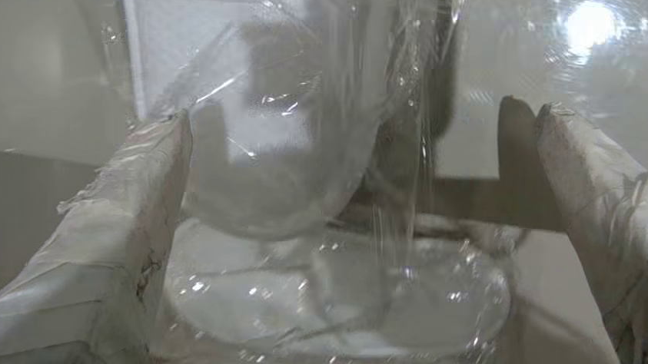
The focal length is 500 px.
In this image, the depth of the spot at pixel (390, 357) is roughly 38.2 centimetres.
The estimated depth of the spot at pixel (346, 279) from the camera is 37.3 centimetres.
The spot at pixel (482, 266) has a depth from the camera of 35.5 centimetres.
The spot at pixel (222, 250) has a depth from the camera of 39.3 centimetres.
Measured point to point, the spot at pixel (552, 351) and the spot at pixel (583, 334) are 2.6 centimetres apart.
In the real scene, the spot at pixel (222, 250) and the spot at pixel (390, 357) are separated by 15.2 centimetres, point to point.
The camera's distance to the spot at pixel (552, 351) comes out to 38.0 centimetres.
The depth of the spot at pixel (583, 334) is 37.0 centimetres.
